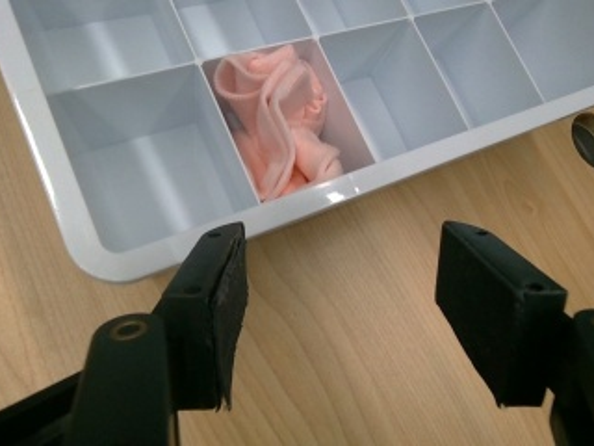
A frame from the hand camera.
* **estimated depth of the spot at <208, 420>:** 19.2 cm
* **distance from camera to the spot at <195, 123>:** 22.5 cm
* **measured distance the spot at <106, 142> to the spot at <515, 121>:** 19.7 cm
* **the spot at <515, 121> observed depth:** 18.0 cm
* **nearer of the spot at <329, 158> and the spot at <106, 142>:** the spot at <329, 158>
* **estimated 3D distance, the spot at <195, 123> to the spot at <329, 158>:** 9.6 cm
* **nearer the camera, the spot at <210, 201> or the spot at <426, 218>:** the spot at <210, 201>
